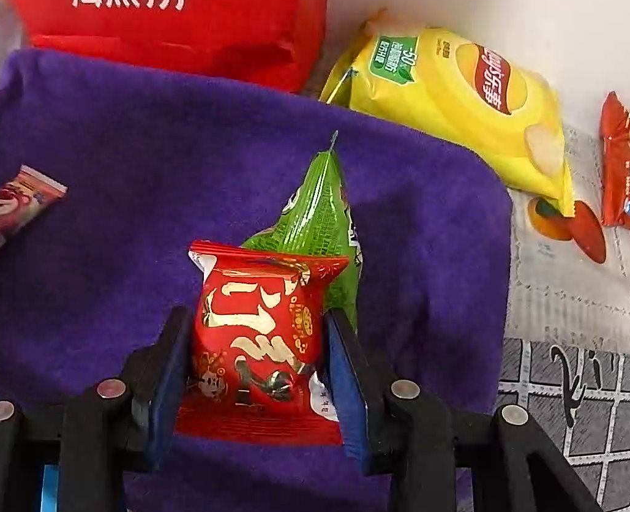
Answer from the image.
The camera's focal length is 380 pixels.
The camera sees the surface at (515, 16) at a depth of 22.1 cm.
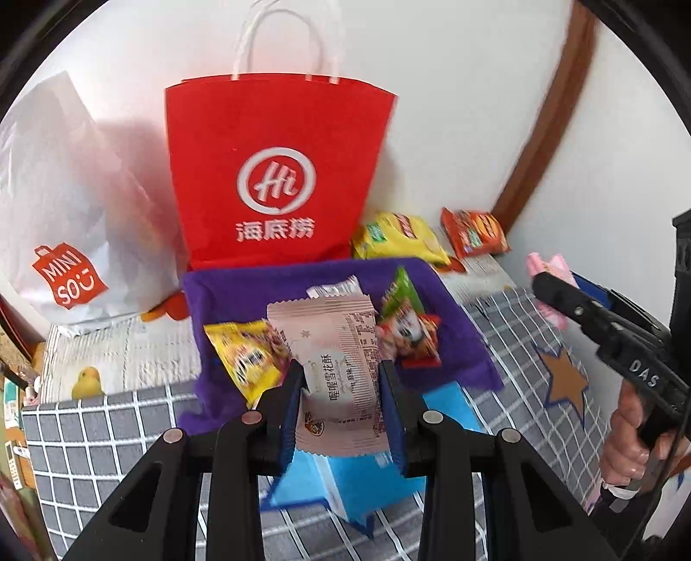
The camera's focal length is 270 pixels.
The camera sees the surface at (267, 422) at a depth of 7.4 cm.
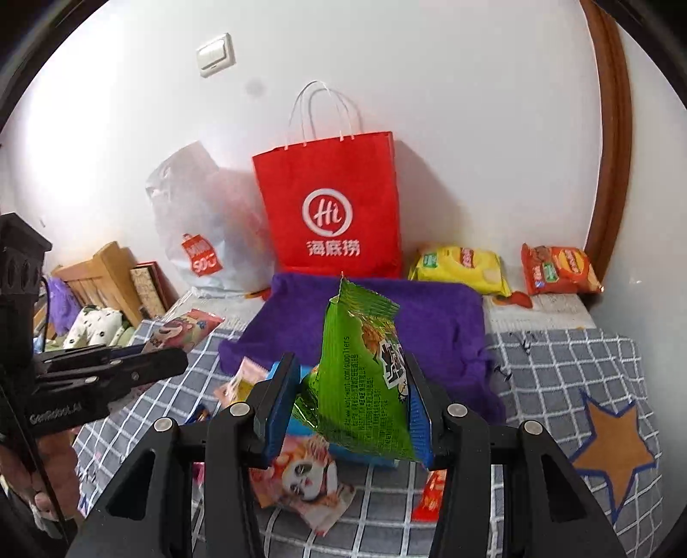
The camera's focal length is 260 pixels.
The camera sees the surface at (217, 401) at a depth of 31.1 cm.
